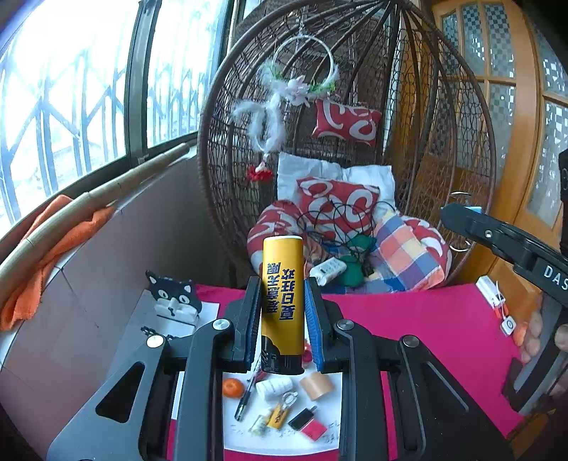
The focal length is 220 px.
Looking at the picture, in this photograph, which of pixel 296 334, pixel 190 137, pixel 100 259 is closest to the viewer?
pixel 296 334

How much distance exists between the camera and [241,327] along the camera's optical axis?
0.079 m

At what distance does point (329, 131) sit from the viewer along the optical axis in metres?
0.864

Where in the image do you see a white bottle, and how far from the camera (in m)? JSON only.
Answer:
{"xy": [273, 387], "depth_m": 0.304}

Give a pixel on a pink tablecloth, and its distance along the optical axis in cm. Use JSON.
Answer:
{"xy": [426, 326], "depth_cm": 45.6}

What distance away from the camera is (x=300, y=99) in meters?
0.542

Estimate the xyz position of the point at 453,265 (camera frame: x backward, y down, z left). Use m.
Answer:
(-0.592, 0.121, -0.617)

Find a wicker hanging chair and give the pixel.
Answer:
(408, 118)

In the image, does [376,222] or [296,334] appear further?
[376,222]

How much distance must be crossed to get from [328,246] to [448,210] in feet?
2.437

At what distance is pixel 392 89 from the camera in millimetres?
1031

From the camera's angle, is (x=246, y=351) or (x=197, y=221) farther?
(x=197, y=221)

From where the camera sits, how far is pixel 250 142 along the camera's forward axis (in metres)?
0.650

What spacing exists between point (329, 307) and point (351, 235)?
0.824 meters

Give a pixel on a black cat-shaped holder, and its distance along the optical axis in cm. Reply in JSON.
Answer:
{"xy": [176, 296], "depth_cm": 40.5}

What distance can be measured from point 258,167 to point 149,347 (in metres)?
0.636

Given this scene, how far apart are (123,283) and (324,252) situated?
2.158 ft

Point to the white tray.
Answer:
(334, 436)

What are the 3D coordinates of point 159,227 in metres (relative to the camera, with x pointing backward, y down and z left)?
(-0.535, -0.011, 0.333)

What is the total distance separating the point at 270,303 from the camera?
112 millimetres

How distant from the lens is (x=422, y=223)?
0.694 metres

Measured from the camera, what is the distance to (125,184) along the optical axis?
0.401 metres

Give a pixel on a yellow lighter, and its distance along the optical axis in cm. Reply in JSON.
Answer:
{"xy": [283, 284], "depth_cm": 11.4}
